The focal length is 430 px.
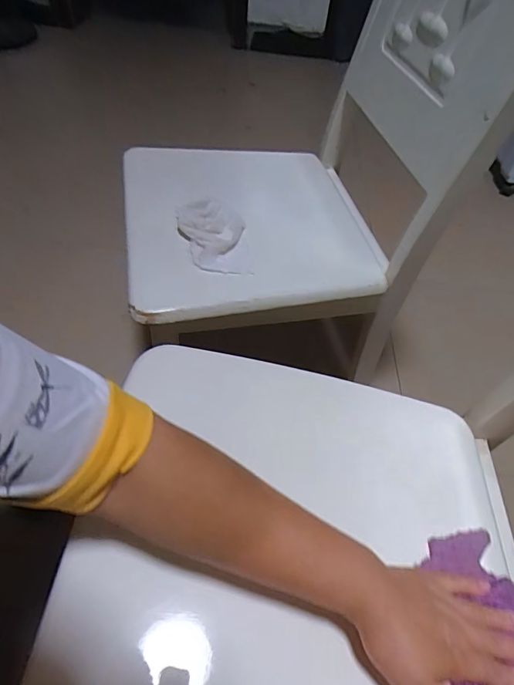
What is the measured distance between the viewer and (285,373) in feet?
1.714

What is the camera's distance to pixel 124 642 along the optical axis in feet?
1.107

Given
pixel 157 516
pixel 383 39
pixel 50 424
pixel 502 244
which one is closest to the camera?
pixel 50 424

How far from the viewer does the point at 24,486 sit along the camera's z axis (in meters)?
0.263

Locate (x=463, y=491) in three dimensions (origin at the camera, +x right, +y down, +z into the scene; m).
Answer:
(0.217, 0.157, 0.451)

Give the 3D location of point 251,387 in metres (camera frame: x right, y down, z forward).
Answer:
(-0.007, 0.054, 0.516)

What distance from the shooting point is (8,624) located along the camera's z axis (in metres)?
0.711

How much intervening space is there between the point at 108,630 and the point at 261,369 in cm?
29.5

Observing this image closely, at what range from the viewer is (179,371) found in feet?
1.713

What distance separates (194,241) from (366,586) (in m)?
0.508

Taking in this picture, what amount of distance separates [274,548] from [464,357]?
1.068 m

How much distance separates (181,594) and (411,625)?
0.183m

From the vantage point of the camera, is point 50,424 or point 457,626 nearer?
point 50,424

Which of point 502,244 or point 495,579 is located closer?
point 495,579

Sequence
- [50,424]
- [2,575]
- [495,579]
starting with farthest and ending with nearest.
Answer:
[2,575] → [495,579] → [50,424]

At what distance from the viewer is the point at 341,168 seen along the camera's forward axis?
0.900 meters

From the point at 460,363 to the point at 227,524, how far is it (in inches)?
42.56

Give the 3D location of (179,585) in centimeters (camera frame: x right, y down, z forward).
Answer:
(-6.6, 20.6, 36.3)

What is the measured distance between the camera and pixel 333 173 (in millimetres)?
880

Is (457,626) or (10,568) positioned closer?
(457,626)

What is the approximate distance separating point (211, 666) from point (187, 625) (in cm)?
3.4

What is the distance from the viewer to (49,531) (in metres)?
0.816

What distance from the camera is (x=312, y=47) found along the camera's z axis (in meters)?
2.215
